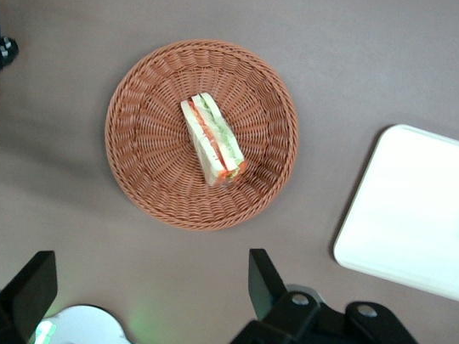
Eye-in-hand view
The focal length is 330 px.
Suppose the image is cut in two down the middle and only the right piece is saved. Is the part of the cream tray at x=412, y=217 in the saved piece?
yes
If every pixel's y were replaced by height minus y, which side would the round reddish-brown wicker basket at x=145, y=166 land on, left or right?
left
